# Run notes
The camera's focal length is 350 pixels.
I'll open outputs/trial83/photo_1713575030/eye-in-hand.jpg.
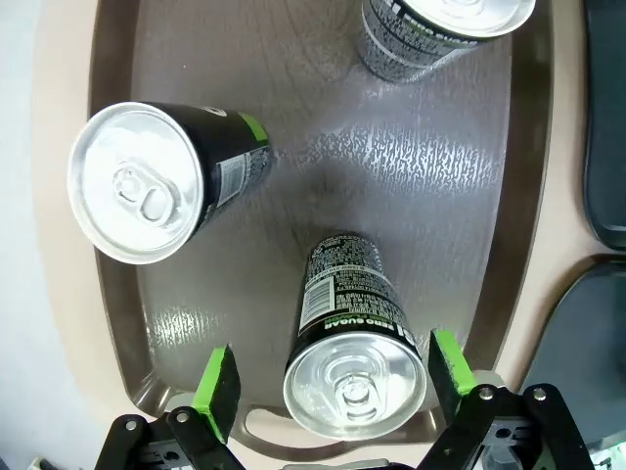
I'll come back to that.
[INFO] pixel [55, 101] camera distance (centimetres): 19.4
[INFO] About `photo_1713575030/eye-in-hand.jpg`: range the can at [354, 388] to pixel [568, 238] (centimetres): 21.5
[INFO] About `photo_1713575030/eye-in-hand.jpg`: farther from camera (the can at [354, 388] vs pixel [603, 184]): pixel [603, 184]
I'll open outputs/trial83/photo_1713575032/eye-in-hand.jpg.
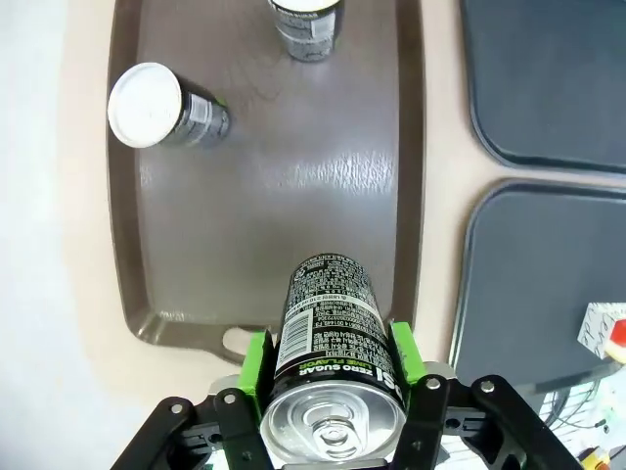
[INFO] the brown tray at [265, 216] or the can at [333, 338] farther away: brown tray
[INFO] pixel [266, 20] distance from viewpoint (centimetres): 27.0
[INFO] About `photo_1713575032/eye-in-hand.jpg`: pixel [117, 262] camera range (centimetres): 30.4
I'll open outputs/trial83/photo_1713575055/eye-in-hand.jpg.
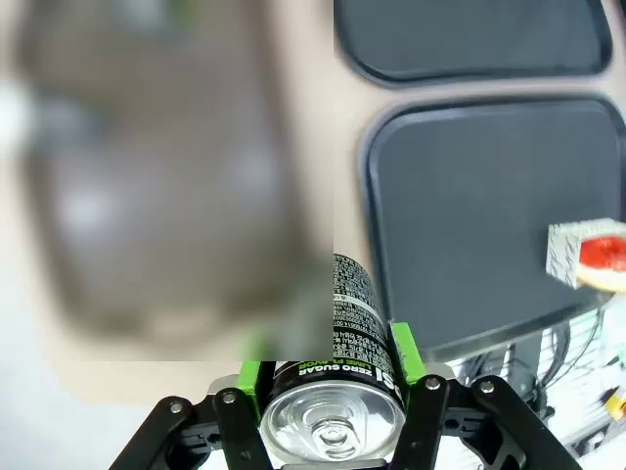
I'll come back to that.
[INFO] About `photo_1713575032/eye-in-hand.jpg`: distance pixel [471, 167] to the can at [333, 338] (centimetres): 26.2
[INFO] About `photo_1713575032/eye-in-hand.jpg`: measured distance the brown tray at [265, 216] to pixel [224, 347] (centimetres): 13.5
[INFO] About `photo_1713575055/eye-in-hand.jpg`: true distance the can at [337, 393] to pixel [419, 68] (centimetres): 28.5
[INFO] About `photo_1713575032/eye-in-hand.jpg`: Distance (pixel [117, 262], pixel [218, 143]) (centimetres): 15.0
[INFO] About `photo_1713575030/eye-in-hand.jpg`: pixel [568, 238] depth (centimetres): 22.4
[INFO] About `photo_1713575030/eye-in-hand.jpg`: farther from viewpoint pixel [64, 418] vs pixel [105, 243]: pixel [64, 418]
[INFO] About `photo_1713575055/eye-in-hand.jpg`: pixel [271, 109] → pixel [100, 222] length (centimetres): 20.1
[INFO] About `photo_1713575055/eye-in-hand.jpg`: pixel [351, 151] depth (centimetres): 30.0
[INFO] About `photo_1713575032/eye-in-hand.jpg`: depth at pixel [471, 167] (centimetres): 31.2
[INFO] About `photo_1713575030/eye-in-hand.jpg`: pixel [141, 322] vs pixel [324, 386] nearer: pixel [324, 386]
